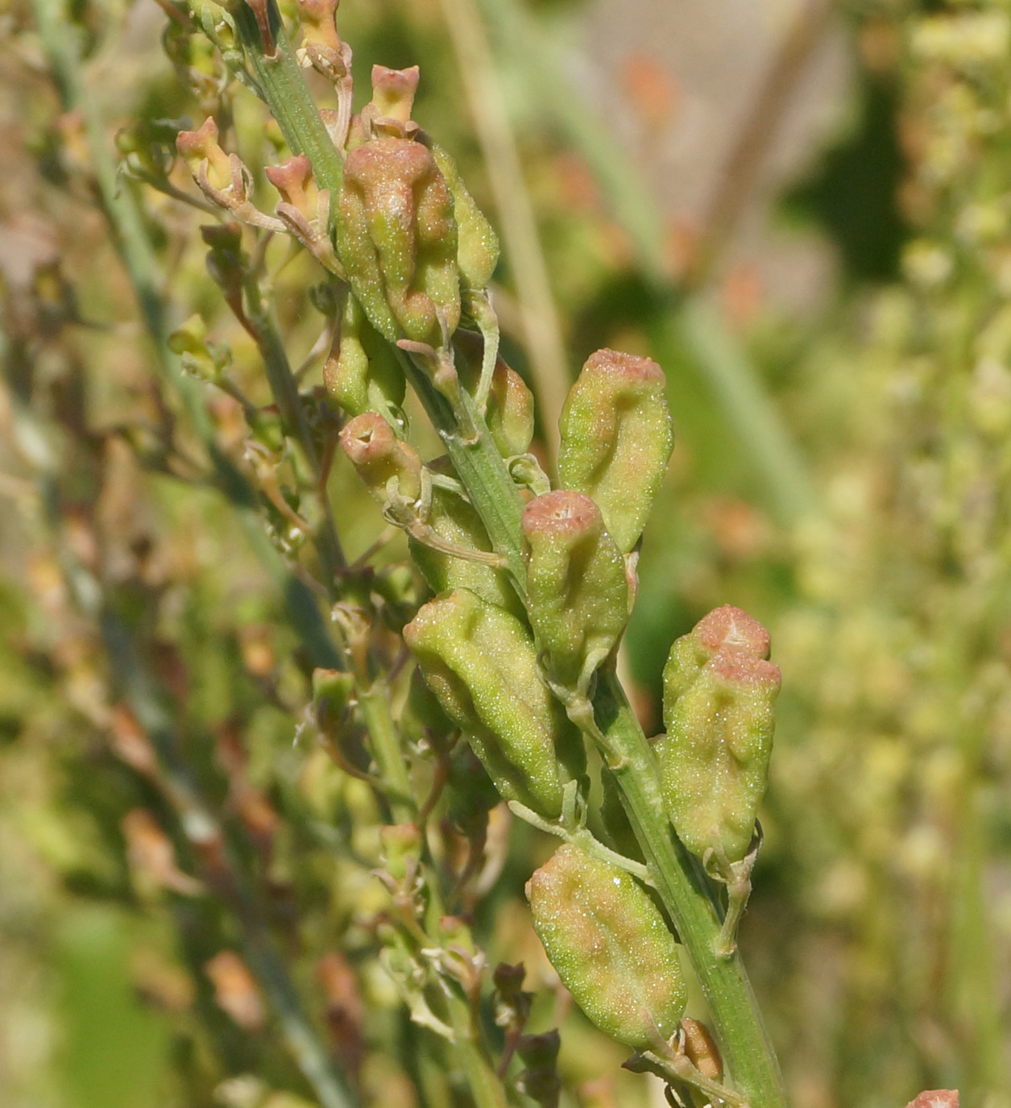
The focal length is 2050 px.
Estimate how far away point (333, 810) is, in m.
0.134
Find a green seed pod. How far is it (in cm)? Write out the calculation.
Pixel: (718, 732)
Endpoints: (702, 856), (727, 607)
Size in pixels = √((727 − 702)² + (856 − 607)²) = 250 px
Actual size ≈ 1.2 cm
Depth = focal length × actual size ÷ size in pixels = 2050 × 1.2 ÷ 250 = 9.8 cm
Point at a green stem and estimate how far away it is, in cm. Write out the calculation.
Pixel: (608, 703)
Endpoints: (244, 6), (779, 1107)
Size in pixels = √((779 − 244)² + (1107 − 6)²) = 1224 px
Actual size ≈ 6.0 cm
Depth = focal length × actual size ÷ size in pixels = 2050 × 6.0 ÷ 1224 = 10.0 cm
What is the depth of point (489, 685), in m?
0.097
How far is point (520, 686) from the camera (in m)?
0.099
